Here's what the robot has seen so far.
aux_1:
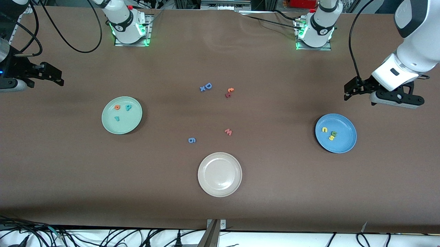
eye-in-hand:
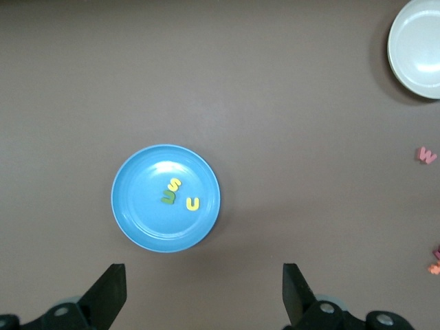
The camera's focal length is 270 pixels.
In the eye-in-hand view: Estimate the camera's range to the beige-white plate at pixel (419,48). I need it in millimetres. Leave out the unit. 504
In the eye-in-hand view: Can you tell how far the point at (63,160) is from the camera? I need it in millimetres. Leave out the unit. 499
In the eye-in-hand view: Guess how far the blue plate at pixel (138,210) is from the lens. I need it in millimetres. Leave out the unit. 498
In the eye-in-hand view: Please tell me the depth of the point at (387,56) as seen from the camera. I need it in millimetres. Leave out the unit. 513
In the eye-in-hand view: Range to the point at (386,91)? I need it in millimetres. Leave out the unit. 516
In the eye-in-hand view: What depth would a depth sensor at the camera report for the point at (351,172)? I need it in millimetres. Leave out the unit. 518
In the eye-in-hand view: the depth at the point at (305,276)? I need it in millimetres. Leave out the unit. 518
